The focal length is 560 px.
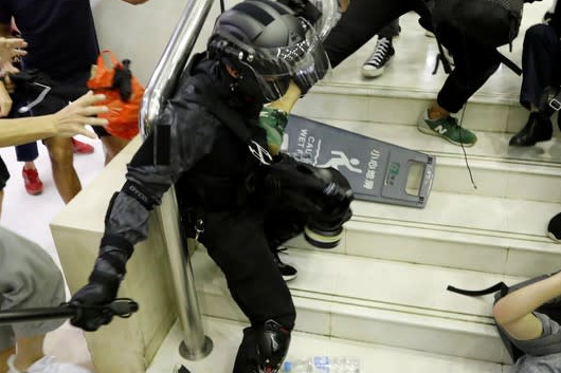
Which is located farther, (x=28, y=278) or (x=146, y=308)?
(x=146, y=308)

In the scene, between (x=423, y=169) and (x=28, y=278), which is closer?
(x=28, y=278)

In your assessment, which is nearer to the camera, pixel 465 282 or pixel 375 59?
pixel 465 282

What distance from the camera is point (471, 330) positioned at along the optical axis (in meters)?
2.08

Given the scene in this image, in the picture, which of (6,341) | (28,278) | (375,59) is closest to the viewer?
(28,278)

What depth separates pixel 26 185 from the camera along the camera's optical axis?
10.8ft

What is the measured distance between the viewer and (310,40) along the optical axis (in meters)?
1.67

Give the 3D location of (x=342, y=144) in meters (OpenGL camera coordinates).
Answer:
(0.28, 0.19, -2.54)

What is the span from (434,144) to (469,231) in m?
0.49

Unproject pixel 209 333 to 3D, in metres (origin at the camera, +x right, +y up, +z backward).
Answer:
(-0.29, -0.59, -2.29)

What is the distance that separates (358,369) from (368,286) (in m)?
0.32

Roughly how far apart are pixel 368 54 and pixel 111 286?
2105 mm

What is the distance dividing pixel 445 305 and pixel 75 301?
4.51 feet

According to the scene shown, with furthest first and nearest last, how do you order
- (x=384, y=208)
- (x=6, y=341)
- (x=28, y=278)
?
(x=384, y=208), (x=6, y=341), (x=28, y=278)

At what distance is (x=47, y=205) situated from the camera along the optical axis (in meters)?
3.22

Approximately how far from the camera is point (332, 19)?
2488mm

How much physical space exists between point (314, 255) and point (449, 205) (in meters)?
0.62

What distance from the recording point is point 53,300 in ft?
5.98

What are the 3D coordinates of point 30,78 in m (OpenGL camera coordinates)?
(-1.08, 0.47, -2.40)

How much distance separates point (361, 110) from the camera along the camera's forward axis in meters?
2.80

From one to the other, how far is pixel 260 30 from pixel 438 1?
103 cm

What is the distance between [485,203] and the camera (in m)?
2.45

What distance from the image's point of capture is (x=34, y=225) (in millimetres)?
3056
